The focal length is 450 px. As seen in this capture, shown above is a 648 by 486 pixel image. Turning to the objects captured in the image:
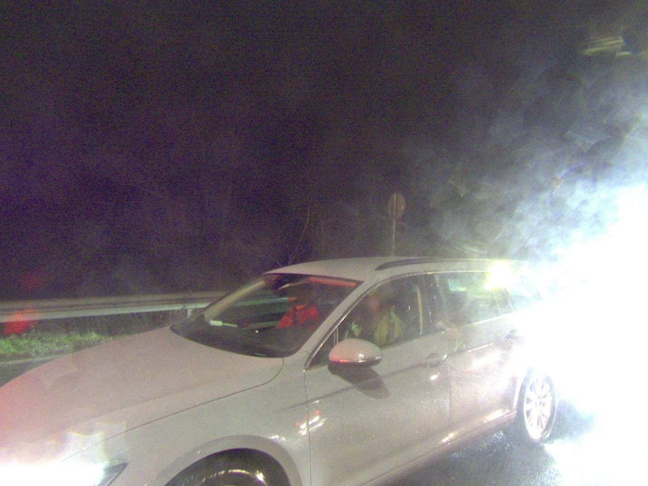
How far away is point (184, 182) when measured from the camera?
1799cm

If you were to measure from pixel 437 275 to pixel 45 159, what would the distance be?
14.6 metres

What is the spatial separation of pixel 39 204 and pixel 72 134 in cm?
363

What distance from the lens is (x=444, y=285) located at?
11.6ft

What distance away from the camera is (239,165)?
1697 cm

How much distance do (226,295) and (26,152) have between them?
44.9 feet

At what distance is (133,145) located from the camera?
15.7 meters

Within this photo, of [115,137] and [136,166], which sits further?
[136,166]

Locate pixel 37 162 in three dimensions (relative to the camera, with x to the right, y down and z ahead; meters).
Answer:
(-8.71, -2.36, 13.83)

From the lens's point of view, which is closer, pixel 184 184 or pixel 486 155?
pixel 184 184

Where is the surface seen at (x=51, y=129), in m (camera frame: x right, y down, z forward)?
(-7.99, -3.20, 13.35)

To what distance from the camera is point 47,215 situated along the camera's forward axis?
1466 cm

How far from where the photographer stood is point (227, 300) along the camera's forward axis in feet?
11.6

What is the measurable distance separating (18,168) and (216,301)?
12901mm

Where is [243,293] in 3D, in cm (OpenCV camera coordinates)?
(-63, 38, 357)

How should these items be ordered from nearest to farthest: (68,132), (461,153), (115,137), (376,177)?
1. (115,137)
2. (68,132)
3. (376,177)
4. (461,153)

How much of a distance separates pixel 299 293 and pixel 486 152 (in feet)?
80.8

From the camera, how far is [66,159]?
1700cm

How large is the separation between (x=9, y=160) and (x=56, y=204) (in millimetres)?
2028

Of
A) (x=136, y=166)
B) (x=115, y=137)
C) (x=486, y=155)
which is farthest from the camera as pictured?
(x=486, y=155)

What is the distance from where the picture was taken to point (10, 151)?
42.6 feet

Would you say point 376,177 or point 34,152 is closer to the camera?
point 34,152

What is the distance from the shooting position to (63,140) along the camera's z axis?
582 inches
